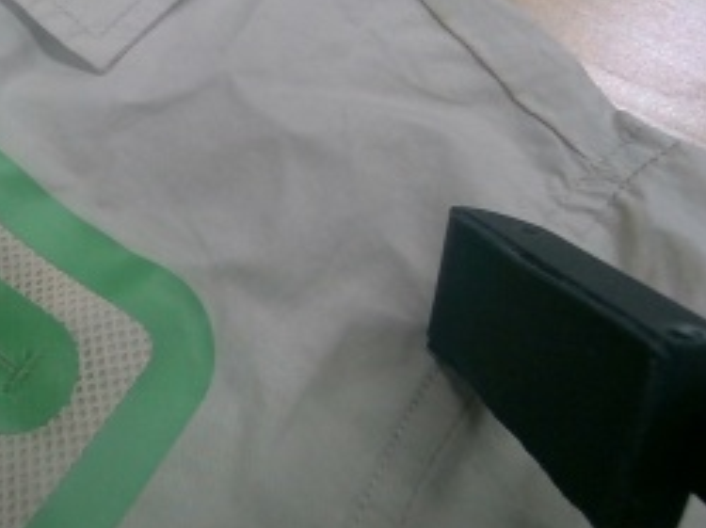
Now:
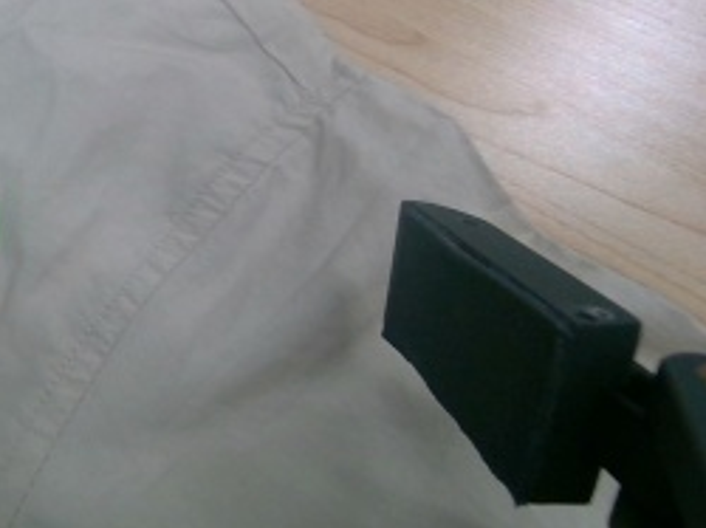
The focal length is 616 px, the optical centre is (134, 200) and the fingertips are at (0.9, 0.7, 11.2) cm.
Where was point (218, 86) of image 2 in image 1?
[473, 152]
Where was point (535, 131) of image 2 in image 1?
out of view
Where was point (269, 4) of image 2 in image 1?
[521, 45]
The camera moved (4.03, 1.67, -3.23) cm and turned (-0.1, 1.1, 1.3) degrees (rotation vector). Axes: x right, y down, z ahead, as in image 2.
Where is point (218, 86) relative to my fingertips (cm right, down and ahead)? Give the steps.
Same point in image 1: (473, 152)
Lens distortion: small
Without the rotation = (473, 152) rotated by (0.1, -1.1, -1.3) degrees = (457, 144)
Shift in x = 457 - 218 = 239 px
Pixels from centre = 457 - 134 = 323 px
Depth = (focal length · move right - pixels from centre · move ahead) / shift = (616 · 4.03 - 323 · (-3.23)) / 239 = (2482.48 - (-1043.29)) / 239 = 3525.77 / 239 = 14.8 cm
Right of the camera = (x - centre x) · depth / focal length = (218 - 134) · 14.8 / 616 = 2.0 cm
Down from the camera = (y - centre y) · depth / focal length = (86 - 200) · 14.8 / 616 = -2.7 cm
From the fingertips = (right, down, depth) - fingertips = (2.0, -2.7, 14.8) - (0.9, 0.7, 11.2) = (1.1, -3.4, 3.6) cm
Between the fingers? no
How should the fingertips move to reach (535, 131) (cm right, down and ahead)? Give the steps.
Same point in image 1: out of view, so can't triangulate
Depth by eye ≈ 14.5 cm
Right of the camera = (x - centre x) · depth / focal length = (535 - 134) · 14.5 / 616 = 9.4 cm
Down from the camera = (y - centre y) · depth / focal length = (131 - 200) · 14.5 / 616 = -1.6 cm
From the fingertips = (right, down, depth) - fingertips = (9.4, -1.6, 14.5) - (0.9, 0.7, 11.2) = (8.5, -2.3, 3.3) cm
Between the fingers? no
